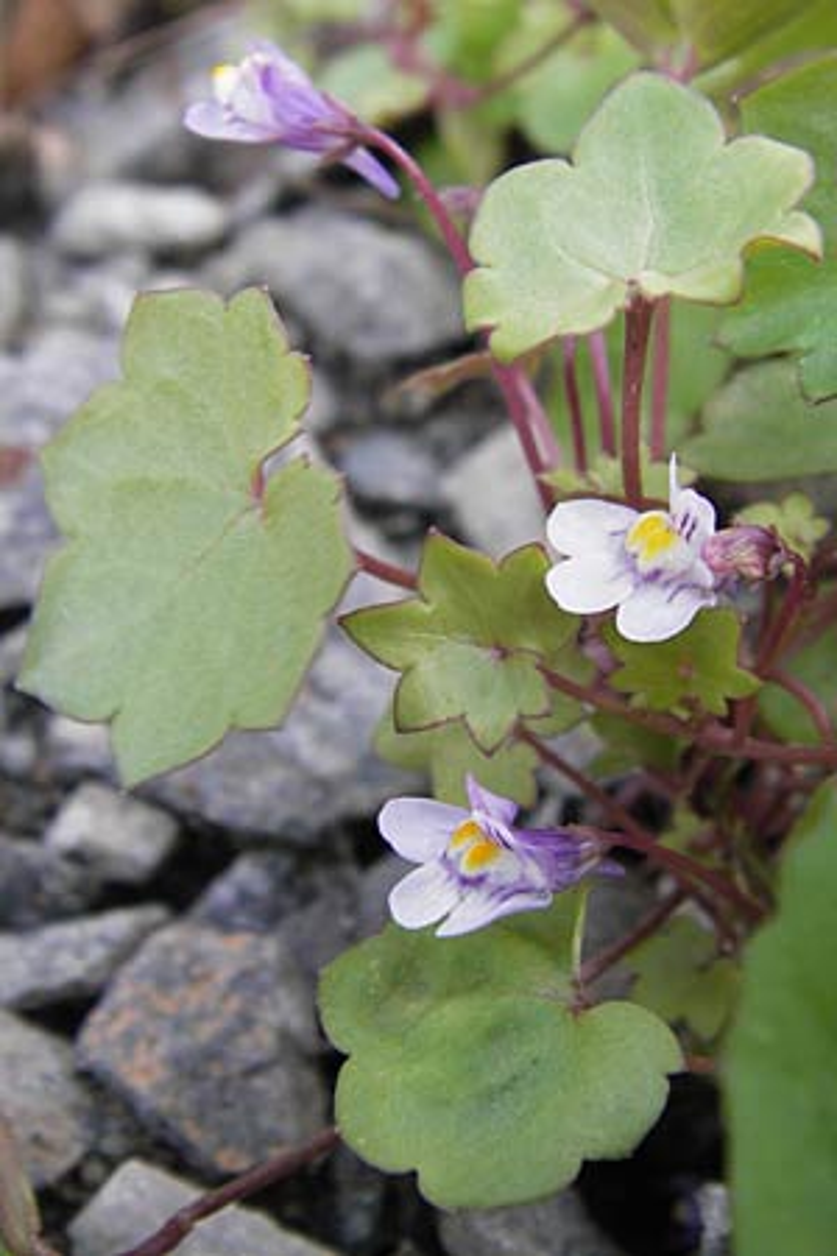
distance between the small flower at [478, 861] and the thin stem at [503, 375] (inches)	1.3
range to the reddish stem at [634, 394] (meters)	0.151
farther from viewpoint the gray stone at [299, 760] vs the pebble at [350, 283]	pebble
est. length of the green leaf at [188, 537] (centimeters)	2.5
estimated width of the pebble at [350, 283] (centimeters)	1.1
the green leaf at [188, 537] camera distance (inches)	6.2
